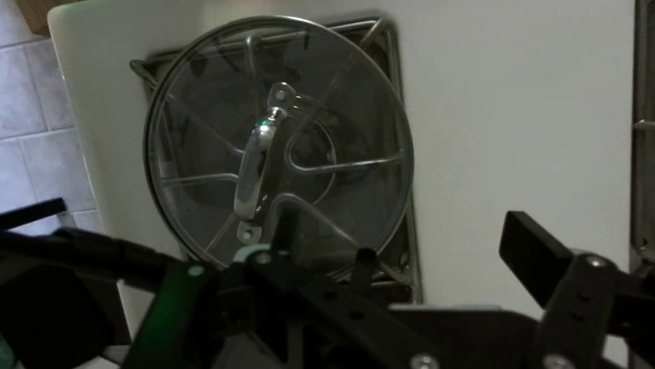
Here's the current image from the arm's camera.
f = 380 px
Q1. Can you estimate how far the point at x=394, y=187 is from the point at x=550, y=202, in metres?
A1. about 0.127 m

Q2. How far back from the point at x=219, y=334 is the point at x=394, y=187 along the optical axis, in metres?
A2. about 0.212 m

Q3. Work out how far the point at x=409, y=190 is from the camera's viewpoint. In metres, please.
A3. about 0.300 m

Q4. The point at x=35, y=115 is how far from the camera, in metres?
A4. about 1.315 m

